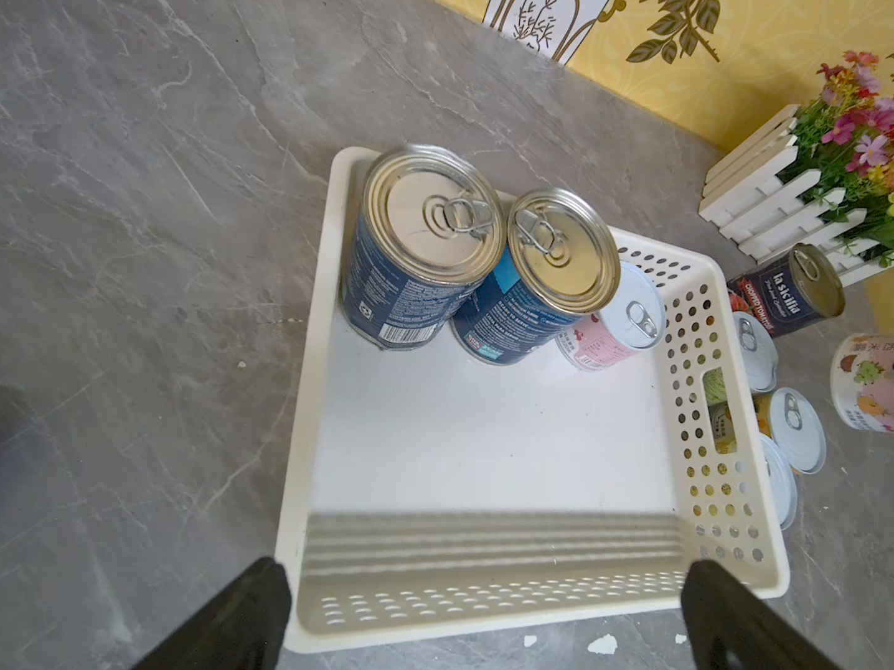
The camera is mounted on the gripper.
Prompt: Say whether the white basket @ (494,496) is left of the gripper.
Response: No.

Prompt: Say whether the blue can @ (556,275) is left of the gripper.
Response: No.

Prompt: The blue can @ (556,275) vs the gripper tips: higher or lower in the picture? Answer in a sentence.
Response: In the picture, the blue can @ (556,275) appears higher than the gripper tips.

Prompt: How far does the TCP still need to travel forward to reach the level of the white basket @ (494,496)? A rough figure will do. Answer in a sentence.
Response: The white basket @ (494,496) lies ahead of the gripper tips, along the gripper axis, by 0.17 m.

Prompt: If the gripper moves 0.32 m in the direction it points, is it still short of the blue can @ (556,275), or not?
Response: No.

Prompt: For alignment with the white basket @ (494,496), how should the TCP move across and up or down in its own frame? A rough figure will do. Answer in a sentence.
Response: The sideways and vertical offset from the gripper's axis to the white basket @ (494,496) is 0.01 m right and 0.15 m down.

